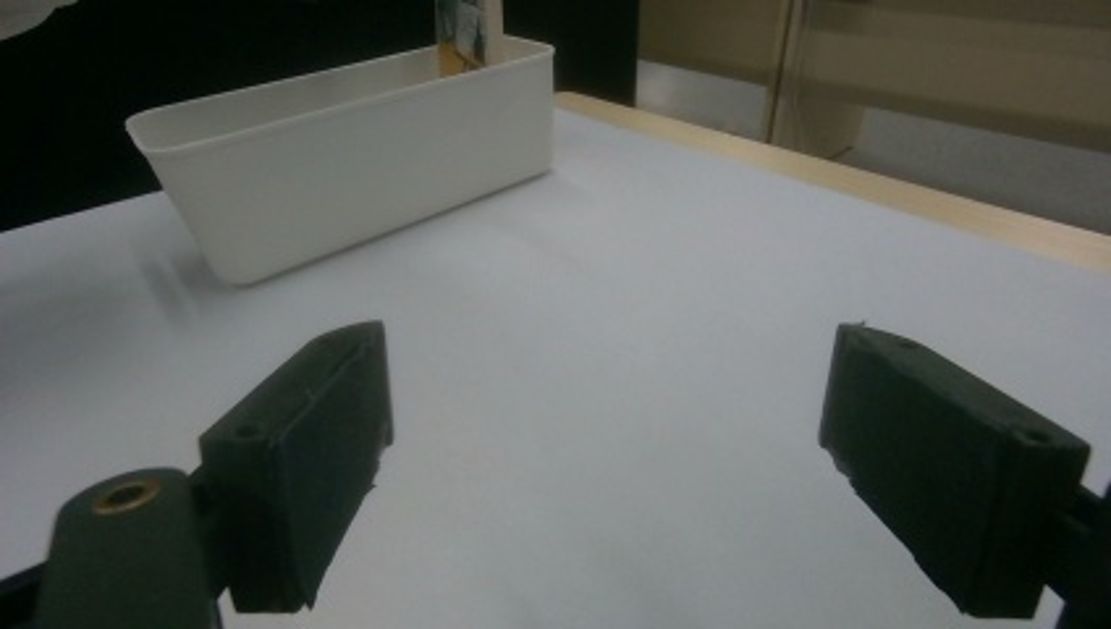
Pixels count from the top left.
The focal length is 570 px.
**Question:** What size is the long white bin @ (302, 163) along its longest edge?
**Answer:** Estimated 258 mm.

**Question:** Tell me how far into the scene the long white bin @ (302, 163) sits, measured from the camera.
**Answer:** Estimated at 343 mm.

